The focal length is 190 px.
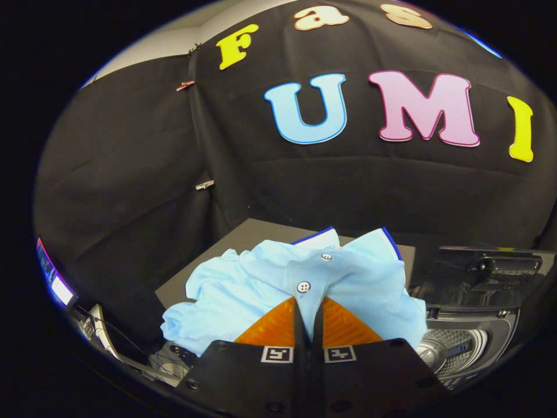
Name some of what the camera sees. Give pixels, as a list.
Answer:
- washing machine (466,339)
- light blue shirt (260,290)

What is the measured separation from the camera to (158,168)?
852mm

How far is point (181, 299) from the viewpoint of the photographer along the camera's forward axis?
11.84 inches

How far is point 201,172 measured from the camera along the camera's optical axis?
1.036 meters

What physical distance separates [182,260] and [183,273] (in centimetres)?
80.6

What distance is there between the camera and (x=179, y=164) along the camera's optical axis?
36.91 inches

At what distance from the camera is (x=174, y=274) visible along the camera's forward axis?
102.2 cm

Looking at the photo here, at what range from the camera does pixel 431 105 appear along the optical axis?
379 mm

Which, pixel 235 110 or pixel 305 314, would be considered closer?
pixel 305 314

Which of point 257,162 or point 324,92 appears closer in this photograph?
point 324,92

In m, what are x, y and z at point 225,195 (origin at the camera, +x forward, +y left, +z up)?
(1.090, 0.315, 0.092)

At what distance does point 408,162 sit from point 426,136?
13.6 centimetres

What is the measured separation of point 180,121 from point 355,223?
1131 millimetres

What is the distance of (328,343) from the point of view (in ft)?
0.232

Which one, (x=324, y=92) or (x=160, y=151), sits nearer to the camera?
(x=324, y=92)

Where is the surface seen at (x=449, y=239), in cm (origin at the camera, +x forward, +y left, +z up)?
(56.6, -73.3, -14.7)

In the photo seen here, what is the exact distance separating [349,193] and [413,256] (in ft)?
1.804

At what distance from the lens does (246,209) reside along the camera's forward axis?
1.139 m
